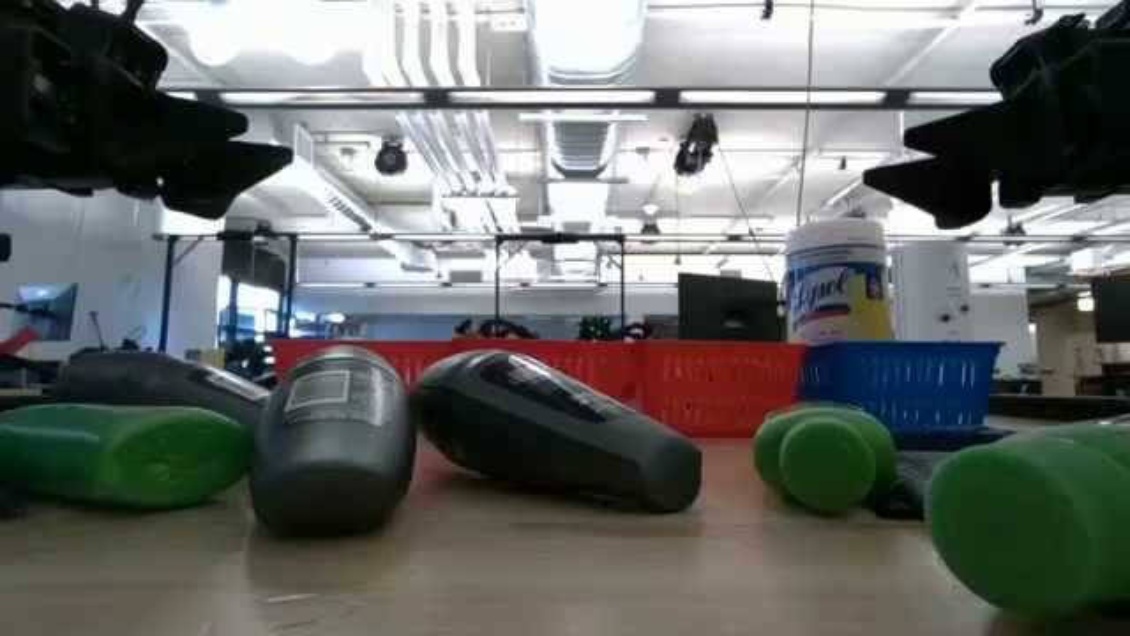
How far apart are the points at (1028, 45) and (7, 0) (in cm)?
66.6
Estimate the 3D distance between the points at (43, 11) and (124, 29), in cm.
7.4
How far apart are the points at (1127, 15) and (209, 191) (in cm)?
64.5
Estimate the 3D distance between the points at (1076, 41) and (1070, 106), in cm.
6.7
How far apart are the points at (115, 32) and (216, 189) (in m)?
0.107
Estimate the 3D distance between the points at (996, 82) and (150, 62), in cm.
60.3
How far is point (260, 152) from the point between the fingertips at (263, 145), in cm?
3.6
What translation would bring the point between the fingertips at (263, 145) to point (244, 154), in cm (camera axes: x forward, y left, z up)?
3.2, 3.1, 0.3
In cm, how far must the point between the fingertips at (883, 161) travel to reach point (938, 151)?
4.8
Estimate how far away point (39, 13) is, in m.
0.386
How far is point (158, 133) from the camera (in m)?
0.335
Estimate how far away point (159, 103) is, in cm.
33.6
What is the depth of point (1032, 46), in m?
0.378
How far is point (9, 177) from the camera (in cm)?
36.9
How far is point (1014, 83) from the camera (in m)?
0.407
